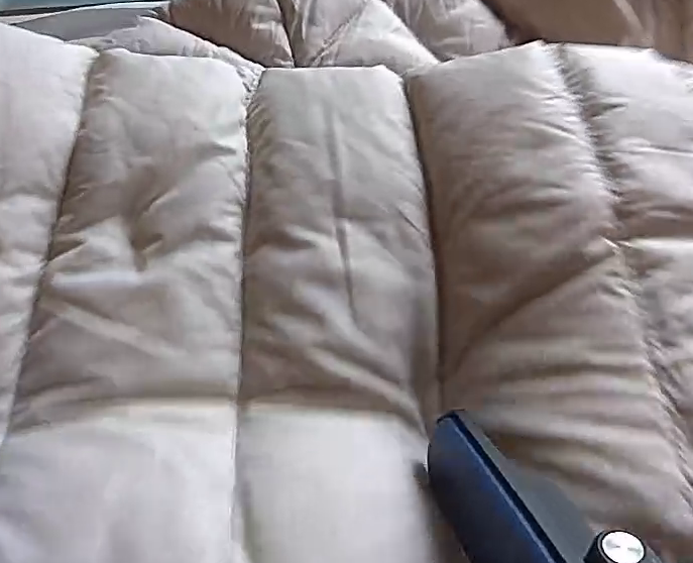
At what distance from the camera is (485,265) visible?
0.132m

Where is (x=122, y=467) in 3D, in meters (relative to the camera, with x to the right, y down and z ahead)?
(-0.038, 0.033, 0.102)

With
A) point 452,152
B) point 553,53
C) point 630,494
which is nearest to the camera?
point 630,494

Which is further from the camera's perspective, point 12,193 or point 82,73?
point 82,73

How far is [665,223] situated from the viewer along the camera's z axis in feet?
0.444

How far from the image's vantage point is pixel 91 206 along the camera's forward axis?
13.3 centimetres

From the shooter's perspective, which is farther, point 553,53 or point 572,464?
point 553,53

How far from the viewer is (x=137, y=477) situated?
10.2 cm

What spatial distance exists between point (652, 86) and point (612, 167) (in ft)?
0.148

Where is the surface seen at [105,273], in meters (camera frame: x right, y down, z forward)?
(-0.050, -0.001, 0.125)

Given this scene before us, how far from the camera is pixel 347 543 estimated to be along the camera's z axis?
10.0 centimetres

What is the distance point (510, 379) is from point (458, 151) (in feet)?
0.187

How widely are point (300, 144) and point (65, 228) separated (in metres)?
0.059

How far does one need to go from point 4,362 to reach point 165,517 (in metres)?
0.050

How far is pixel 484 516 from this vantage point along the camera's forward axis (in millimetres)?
95

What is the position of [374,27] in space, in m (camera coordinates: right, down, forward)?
(0.013, -0.088, 0.210)

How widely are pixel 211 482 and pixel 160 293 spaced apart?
0.137ft

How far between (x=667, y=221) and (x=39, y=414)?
0.143 metres

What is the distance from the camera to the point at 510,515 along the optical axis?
88 millimetres

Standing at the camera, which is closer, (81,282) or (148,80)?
(81,282)

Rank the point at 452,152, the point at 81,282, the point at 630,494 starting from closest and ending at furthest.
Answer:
the point at 630,494
the point at 81,282
the point at 452,152

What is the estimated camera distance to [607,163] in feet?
0.469

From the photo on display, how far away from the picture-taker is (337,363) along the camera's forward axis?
12.1cm
